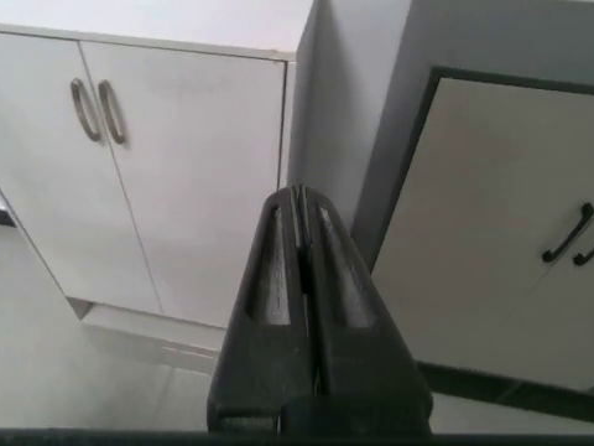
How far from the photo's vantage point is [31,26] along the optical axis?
495 millimetres

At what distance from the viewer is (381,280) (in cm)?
79.6

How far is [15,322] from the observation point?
111.9 centimetres

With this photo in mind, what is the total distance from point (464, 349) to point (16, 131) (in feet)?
3.356

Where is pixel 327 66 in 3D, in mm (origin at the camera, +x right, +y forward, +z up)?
(59, 815, 315)

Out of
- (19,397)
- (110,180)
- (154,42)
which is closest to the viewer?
(154,42)

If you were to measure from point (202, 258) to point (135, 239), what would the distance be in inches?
5.55

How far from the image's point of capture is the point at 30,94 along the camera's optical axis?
0.563 metres

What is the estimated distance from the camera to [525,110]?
51.6cm

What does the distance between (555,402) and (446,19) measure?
103.2cm

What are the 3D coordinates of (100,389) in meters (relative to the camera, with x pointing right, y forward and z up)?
(-0.522, 1.032, -0.442)

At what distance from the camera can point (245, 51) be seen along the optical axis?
0.496m

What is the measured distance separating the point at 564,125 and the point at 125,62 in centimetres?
56.7

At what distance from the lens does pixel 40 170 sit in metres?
0.675

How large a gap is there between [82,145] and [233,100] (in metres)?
0.277

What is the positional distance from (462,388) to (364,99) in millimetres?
796

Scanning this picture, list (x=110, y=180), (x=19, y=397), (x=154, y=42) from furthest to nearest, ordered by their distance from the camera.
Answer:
1. (x=19, y=397)
2. (x=110, y=180)
3. (x=154, y=42)

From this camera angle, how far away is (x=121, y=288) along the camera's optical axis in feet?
3.148

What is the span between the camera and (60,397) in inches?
39.86

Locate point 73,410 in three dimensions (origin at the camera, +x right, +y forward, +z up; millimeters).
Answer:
(-577, 998, -485)

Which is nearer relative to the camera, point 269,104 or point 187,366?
point 269,104

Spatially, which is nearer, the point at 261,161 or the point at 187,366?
the point at 261,161

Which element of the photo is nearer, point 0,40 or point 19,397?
point 0,40
